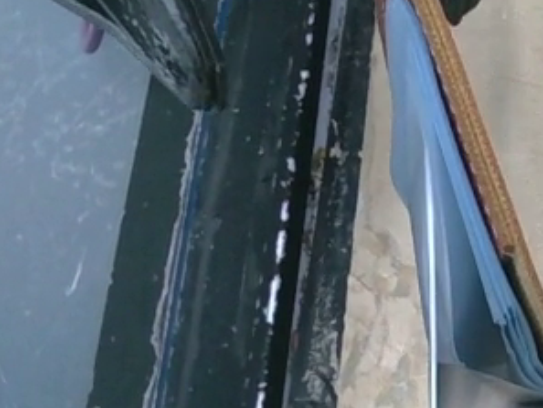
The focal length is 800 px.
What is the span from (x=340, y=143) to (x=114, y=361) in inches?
5.74

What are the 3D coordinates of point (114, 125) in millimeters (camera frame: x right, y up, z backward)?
(-77, 39, -441)

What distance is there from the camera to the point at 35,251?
461 millimetres

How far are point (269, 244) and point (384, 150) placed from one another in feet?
0.205

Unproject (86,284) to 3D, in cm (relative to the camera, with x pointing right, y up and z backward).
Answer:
(-8.7, -4.0, -41.3)

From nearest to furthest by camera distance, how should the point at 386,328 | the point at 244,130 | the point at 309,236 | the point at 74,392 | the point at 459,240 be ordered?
the point at 459,240 < the point at 386,328 < the point at 309,236 < the point at 244,130 < the point at 74,392

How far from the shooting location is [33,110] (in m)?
0.518

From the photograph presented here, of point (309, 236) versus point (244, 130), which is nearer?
point (309, 236)

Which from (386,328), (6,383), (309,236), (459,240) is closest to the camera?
(459,240)

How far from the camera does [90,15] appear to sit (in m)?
0.183

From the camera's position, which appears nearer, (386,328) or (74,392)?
(386,328)

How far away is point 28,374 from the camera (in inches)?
16.82

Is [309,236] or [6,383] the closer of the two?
[309,236]

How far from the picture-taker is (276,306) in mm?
315

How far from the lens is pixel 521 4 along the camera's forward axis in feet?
0.894

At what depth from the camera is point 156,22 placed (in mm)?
165

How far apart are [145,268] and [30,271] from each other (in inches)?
4.16

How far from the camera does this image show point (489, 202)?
0.362 ft

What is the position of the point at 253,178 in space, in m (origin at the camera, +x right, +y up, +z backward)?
(-0.006, 0.010, -0.349)

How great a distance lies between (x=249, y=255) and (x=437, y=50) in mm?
225

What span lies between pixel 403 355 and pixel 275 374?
62 mm

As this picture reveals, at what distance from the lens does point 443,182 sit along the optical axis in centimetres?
11.3

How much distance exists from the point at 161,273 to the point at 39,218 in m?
0.129
